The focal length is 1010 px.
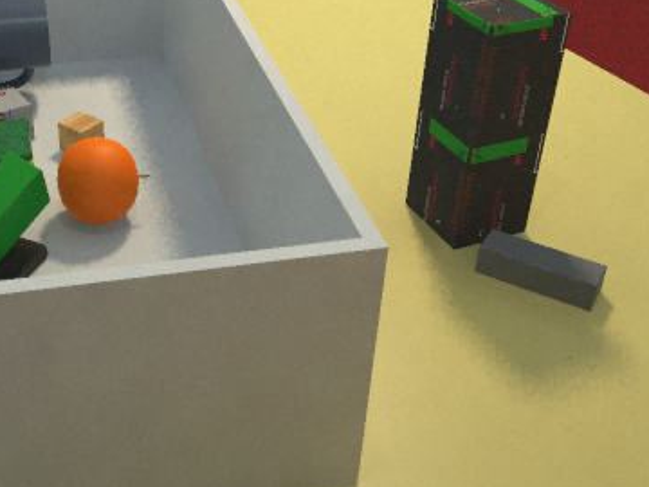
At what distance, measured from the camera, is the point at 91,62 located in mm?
1020

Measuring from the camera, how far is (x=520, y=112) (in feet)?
2.460

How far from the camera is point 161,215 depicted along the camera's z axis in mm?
803

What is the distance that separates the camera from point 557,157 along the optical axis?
93.0 centimetres

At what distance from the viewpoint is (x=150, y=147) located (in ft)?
2.916

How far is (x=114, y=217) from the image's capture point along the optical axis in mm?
767

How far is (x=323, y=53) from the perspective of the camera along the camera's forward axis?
1080mm

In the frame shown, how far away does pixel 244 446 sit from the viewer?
0.553 metres
